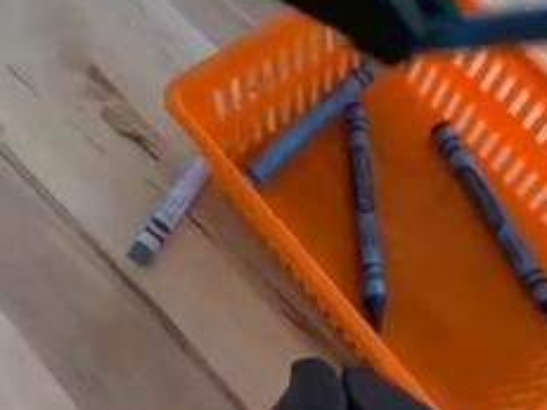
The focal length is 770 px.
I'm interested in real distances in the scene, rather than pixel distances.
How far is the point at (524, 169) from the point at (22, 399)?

19.9 cm

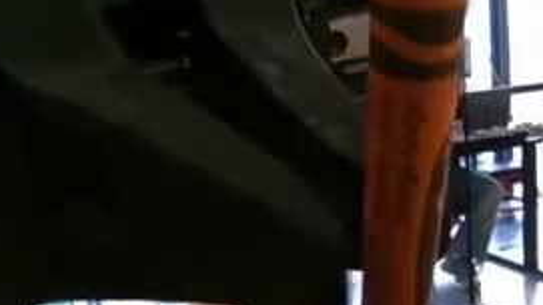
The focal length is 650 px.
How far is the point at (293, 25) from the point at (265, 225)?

4.8 cm

